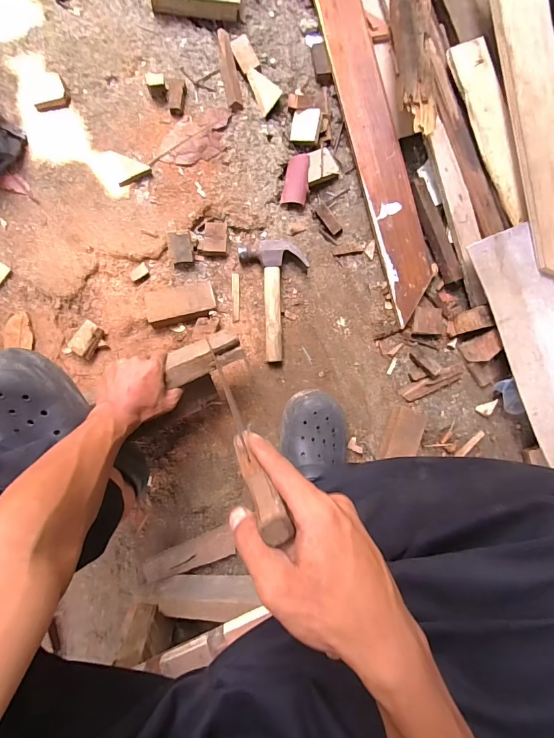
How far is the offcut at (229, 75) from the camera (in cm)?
71.7
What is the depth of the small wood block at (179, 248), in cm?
69.4
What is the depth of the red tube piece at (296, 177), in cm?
73.4
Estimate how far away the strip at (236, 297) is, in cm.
71.6
